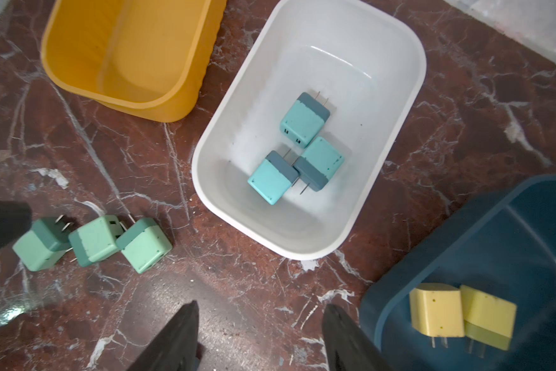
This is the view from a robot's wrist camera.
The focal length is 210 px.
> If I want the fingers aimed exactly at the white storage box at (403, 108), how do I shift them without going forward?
134 millimetres to the right, then 63 millimetres up
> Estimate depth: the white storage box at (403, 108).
About 201 millimetres
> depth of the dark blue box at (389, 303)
About 187 millimetres
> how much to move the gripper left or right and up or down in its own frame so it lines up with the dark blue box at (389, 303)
114 millimetres to the right, then 77 millimetres down
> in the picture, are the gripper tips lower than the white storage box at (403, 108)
Yes
